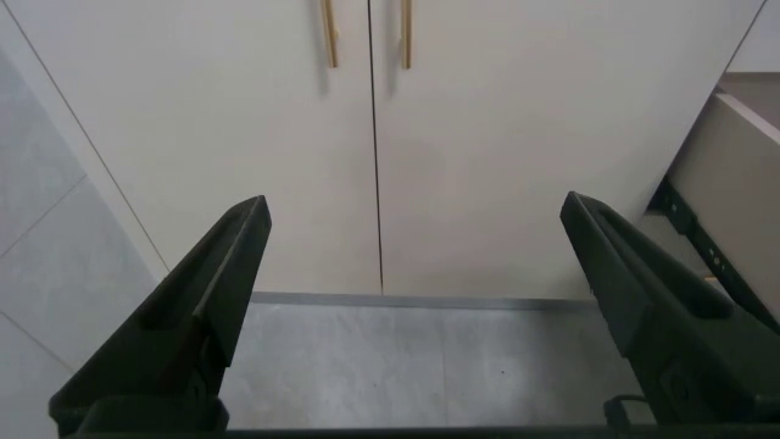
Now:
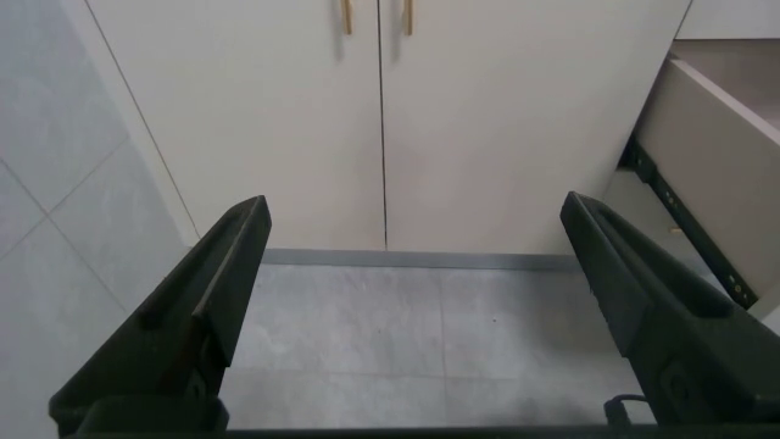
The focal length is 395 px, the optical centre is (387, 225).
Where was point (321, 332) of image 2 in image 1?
[309, 385]
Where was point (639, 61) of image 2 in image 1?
[680, 97]
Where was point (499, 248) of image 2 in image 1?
[507, 292]
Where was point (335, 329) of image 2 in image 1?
[326, 382]
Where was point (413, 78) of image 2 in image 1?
[412, 116]
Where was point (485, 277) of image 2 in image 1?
[492, 319]
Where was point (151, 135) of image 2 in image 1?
[110, 176]
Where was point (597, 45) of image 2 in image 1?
[632, 79]
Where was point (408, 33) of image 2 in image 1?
[406, 66]
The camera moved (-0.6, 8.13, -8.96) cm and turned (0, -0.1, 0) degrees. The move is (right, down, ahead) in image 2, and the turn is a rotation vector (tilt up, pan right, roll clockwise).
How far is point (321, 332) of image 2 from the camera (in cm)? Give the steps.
In image 1: (309, 385)
Lens distortion: small
With the camera's turn undone = (309, 385) rotated by (0, 0.1, 0) degrees = (310, 385)
Disparity in y = 385 - 332 = 53 px
Pixels from centre = 385 - 225 = 160 px
Depth = (focal length * move down - pixels from centre * move ahead) / disparity = (395 * 8.13 - 160 * (-8.96)) / 53 = (3211.35 - (-1433.6)) / 53 = 4644.95 / 53 = 87.6 cm
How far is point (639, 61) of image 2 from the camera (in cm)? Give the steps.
In image 1: (680, 97)
Lens distortion: too large to triangulate
Depth: about 55.6 cm
